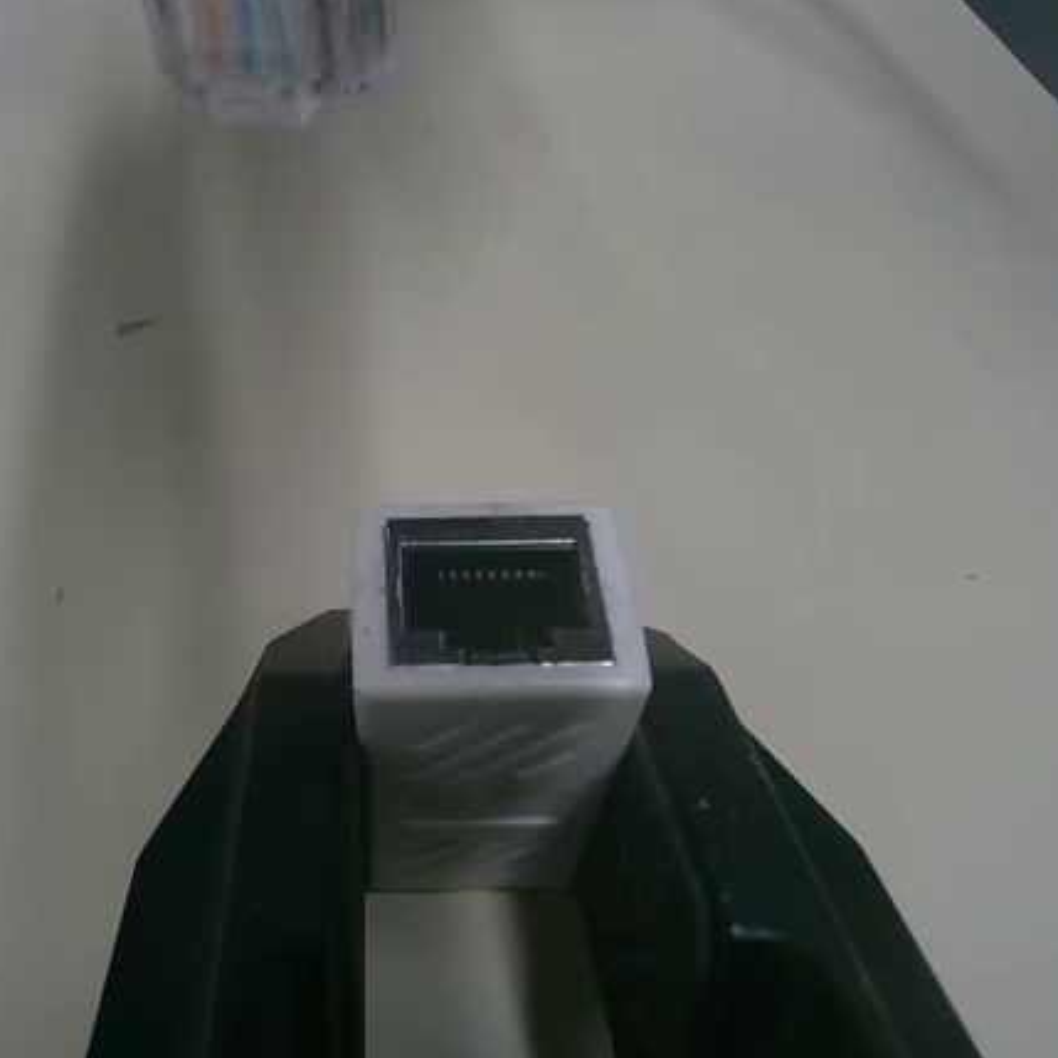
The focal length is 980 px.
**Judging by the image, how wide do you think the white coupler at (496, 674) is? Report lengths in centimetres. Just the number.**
2.1

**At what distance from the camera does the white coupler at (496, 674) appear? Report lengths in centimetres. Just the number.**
6.8

